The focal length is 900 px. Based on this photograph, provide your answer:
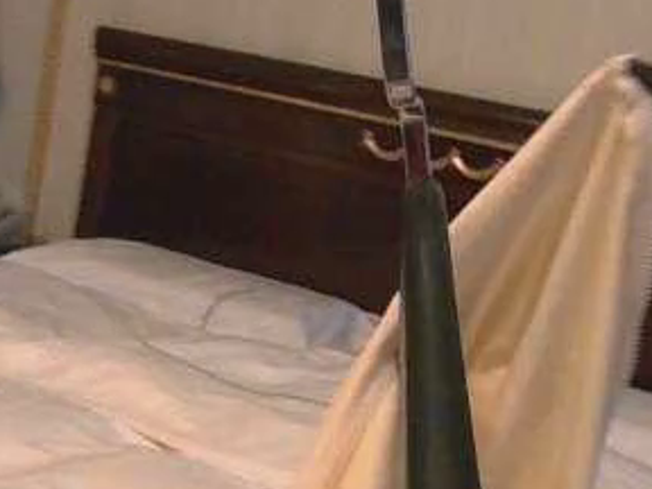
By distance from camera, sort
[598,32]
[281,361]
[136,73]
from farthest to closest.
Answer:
[136,73], [598,32], [281,361]

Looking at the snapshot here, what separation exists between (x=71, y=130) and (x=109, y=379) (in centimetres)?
151.7

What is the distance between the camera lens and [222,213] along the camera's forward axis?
2.313 m

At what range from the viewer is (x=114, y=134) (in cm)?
245.0

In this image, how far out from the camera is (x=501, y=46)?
206.1 centimetres

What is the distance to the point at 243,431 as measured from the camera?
44.11 inches

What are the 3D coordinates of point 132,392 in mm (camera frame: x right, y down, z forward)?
(-254, 197, 1182)

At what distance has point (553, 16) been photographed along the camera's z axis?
2013 mm

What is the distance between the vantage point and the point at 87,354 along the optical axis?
49.52 inches

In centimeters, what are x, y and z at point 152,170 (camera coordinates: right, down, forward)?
(-44.4, -18.2, 240.3)

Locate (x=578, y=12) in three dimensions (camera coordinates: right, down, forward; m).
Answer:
(0.552, -0.499, 1.989)

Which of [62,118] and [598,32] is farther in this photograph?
[62,118]

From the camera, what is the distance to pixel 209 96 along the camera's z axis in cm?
232.4

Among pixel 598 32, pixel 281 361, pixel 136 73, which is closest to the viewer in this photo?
pixel 281 361

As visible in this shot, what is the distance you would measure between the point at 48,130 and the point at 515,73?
4.362 ft

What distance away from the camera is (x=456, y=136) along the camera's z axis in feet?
6.706

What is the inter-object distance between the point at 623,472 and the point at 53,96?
1.982 metres

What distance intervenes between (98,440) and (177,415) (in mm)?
110

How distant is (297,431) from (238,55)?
4.471 ft

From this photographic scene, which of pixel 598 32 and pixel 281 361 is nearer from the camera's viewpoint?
pixel 281 361

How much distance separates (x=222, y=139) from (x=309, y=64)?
292 mm

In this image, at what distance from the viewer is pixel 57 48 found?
260.8 cm
